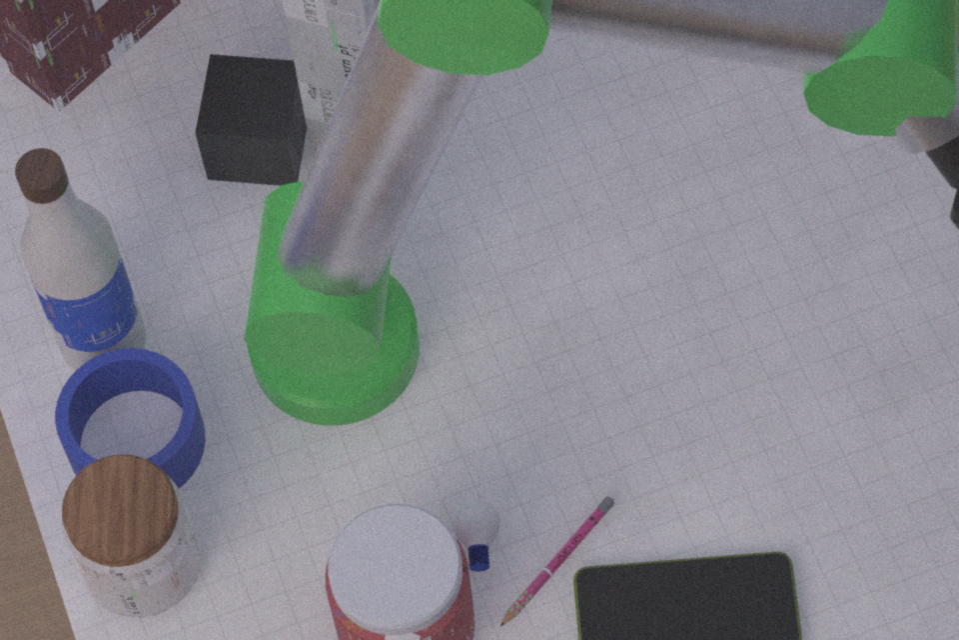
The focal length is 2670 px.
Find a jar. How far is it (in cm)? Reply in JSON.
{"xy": [130, 536], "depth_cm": 166.2}
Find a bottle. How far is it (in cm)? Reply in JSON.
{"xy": [75, 264], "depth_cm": 169.4}
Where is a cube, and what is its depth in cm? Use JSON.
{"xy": [251, 121], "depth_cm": 183.8}
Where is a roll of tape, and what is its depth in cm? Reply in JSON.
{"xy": [126, 378], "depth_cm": 180.1}
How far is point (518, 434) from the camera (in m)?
1.792
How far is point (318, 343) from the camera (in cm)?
170.9
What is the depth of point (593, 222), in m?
1.864
